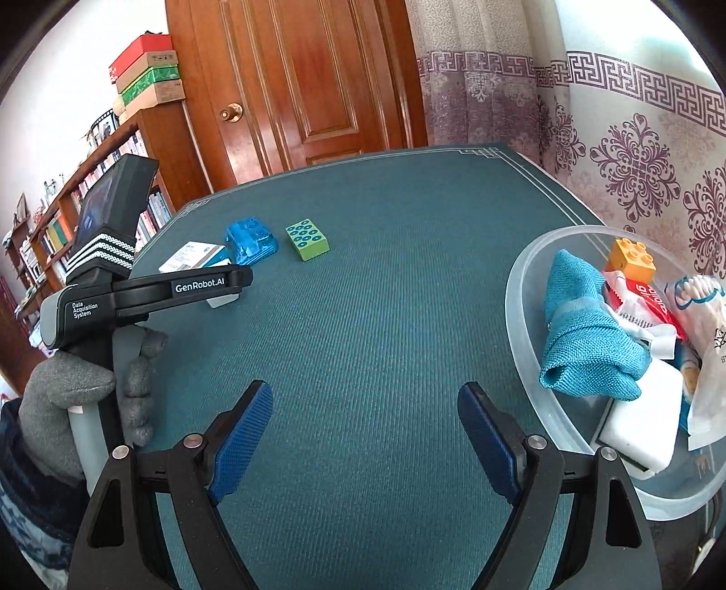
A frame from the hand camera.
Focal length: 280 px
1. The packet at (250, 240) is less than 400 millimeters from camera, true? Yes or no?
yes
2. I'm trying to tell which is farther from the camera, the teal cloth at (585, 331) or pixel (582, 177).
pixel (582, 177)
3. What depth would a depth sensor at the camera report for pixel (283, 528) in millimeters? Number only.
103
